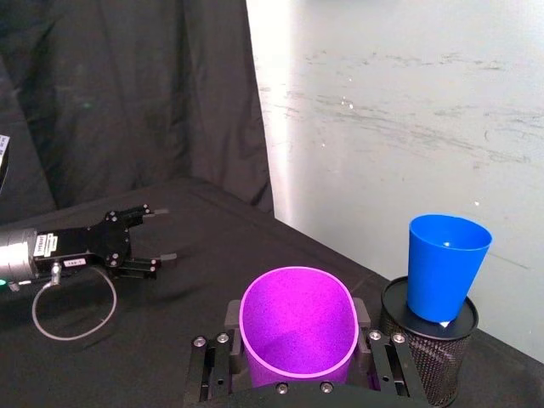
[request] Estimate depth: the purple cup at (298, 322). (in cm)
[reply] 17.1 centimeters
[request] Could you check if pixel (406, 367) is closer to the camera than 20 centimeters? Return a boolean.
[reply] True
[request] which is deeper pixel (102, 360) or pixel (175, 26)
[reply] Pixel (175, 26)
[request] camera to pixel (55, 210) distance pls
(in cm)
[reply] 76.3 centimeters
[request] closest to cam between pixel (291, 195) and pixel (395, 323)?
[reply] Pixel (395, 323)
